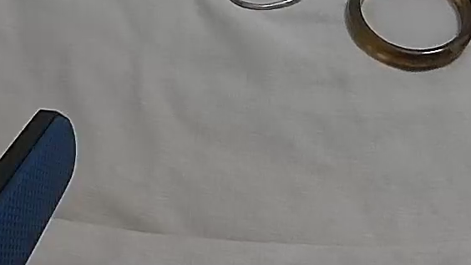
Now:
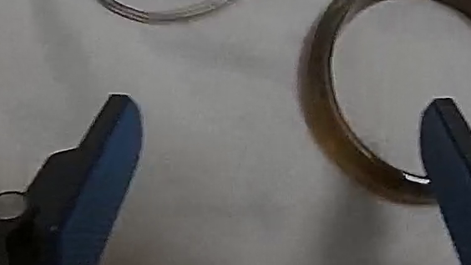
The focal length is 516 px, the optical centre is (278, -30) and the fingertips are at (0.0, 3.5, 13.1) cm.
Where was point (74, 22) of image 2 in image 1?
[225, 14]
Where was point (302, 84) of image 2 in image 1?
[348, 23]
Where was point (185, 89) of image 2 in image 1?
[291, 35]
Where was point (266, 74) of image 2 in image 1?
[330, 22]
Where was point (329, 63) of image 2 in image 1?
[361, 11]
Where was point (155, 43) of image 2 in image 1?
[271, 18]
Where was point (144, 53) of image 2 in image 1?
[266, 23]
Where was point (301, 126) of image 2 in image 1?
[352, 42]
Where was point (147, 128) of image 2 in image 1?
[275, 55]
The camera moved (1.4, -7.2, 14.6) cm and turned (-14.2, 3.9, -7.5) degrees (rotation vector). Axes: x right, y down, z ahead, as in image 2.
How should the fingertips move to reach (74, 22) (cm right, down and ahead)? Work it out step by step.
Match in image 1: (225, 14)
Lens distortion: large, but it has little effect on this depth
With the camera's turn undone = (225, 14) rotated by (14.2, -3.9, 7.5) degrees = (191, -124)
Disparity in y = -124 - 22 = -146 px
Pixels from centre = -124 - (-30) = -94 px
Depth = (focal length * move down - pixels from centre * move ahead) / disparity = (516 * (-7.2) - (-94) * 14.6) / (-146) = (-3715.2 - (-1372.4)) / (-146) = -2342.8 / (-146) = 16.0 cm
Right of the camera ~ -6.8 cm
Down from the camera ~ 1.7 cm
From the fingertips = (right, down, depth) - fingertips = (-6.8, 1.7, 16.0) - (0.0, 3.5, 13.1) = (-6.8, -1.8, 2.9) cm
Between the fingers? no
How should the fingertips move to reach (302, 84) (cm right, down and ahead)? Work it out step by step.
Match in image 1: (348, 23)
Lens distortion: small
With the camera's turn undone = (348, 23) rotated by (14.2, -3.9, 7.5) degrees = (314, -99)
Disparity in y = -99 - 84 = -183 px
Pixels from centre = -99 - (-30) = -69 px
Depth = (focal length * move down - pixels from centre * move ahead) / disparity = (516 * (-7.2) - (-69) * 14.6) / (-183) = (-3715.2 - (-1007.4)) / (-183) = -2707.8 / (-183) = 14.8 cm
Right of the camera = (x - centre x) * depth / focal length = (302 - 278) * 14.8 / 516 = 0.7 cm
Down from the camera = (y - centre y) * depth / focal length = (84 - (-30)) * 14.8 / 516 = 3.3 cm
From the fingertips = (right, down, depth) - fingertips = (0.7, 3.3, 14.8) - (0.0, 3.5, 13.1) = (0.7, -0.2, 1.7) cm
Between the fingers? no
